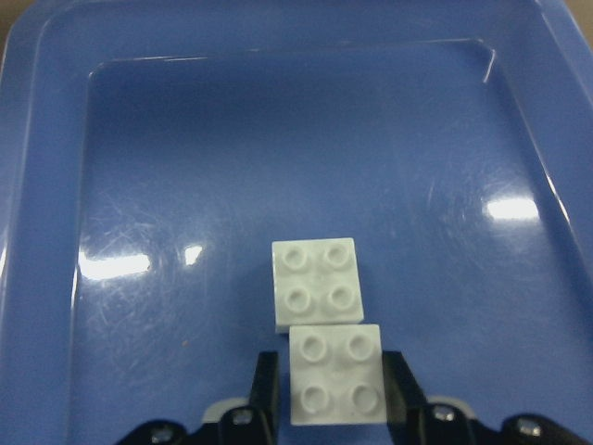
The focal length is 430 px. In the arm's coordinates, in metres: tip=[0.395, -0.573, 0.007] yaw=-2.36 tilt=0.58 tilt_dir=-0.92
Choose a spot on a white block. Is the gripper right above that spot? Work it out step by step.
White block: pixel (336, 370)
Spot straight below the gripper: (330, 377)
Offset right in the image ≈ 0.001 m
Offset up in the image ≈ 0.001 m
Image right, in the arm's axes = (cos(yaw), sin(yaw)) = (cos(-2.36), sin(-2.36)) = (-0.710, -0.704)
Image up, in the arm's axes = (-sin(yaw), cos(yaw)) = (0.704, -0.710)
Move = offset right · image right + offset up · image up = 0.001 · (-0.710, -0.704) + 0.001 · (0.704, -0.710) = (0.000, -0.001) m
New position = tip + move = (0.395, -0.573) + (0.000, -0.001) = (0.395, -0.574) m
Length of the move = √(0.000² + (-0.001)²) = 0.001 m
Lined up (within 0.02 m)? 0.001 < 0.02, so yes
